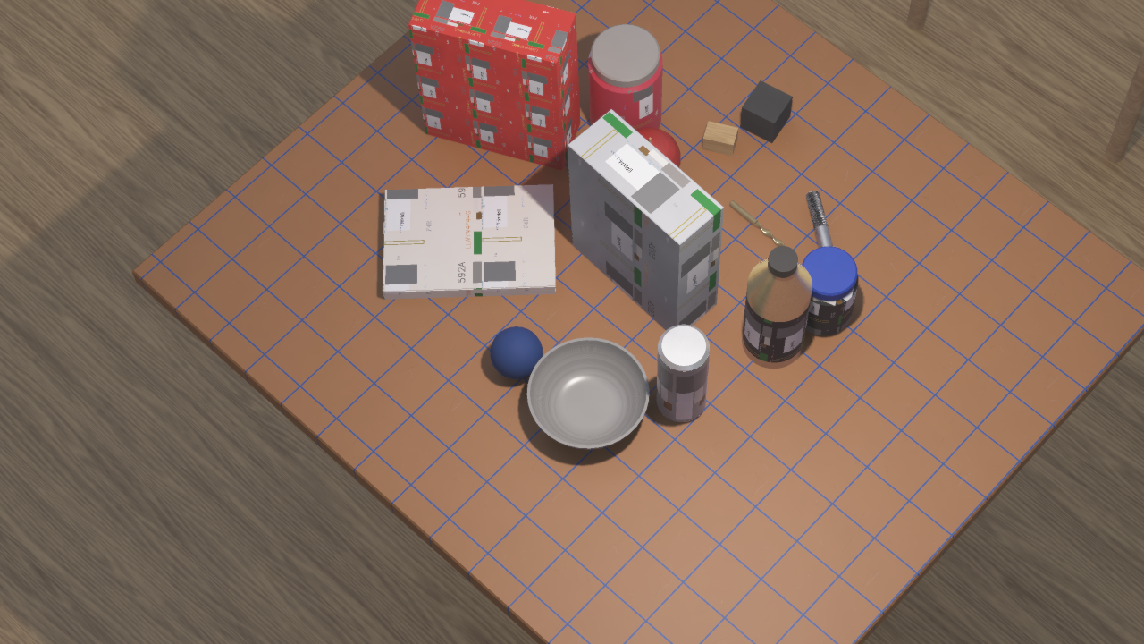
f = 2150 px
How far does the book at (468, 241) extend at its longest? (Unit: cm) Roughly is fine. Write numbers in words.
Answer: Nineteen centimetres
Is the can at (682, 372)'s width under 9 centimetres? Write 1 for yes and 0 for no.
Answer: 1
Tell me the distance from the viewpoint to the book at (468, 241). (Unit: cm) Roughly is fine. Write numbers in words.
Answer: Two hundred thirty-eight centimetres
